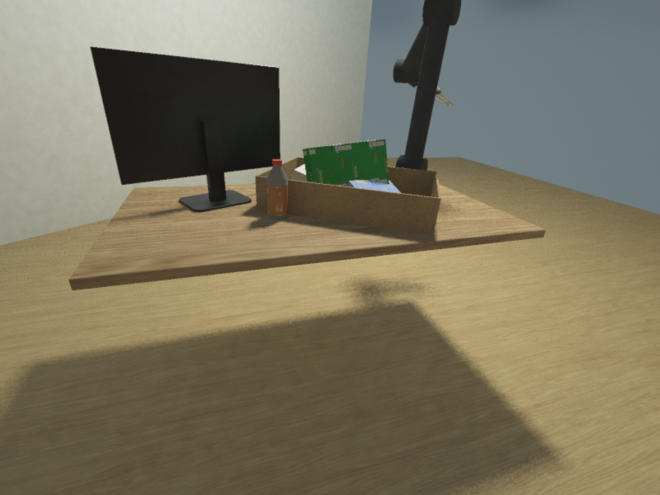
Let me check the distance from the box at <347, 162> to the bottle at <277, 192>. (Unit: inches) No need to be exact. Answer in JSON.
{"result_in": 11}
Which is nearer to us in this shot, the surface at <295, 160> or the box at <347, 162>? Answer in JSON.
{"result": "box at <347, 162>"}
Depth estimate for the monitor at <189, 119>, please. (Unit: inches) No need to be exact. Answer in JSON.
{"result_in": 41}
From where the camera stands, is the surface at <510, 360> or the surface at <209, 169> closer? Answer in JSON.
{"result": "surface at <209, 169>"}
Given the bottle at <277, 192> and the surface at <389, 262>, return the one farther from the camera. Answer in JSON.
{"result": "surface at <389, 262>"}
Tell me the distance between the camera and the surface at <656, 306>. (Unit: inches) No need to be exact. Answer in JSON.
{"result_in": 79}
